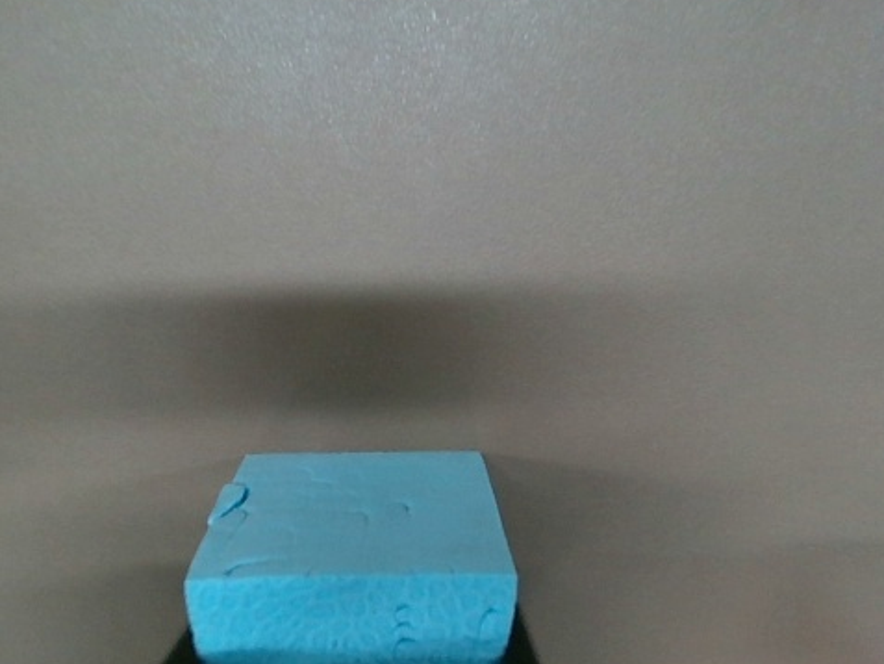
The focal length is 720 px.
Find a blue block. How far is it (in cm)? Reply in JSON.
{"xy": [353, 575], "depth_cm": 12.6}
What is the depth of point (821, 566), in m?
0.197
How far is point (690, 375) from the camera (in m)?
0.181
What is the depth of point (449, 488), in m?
0.161
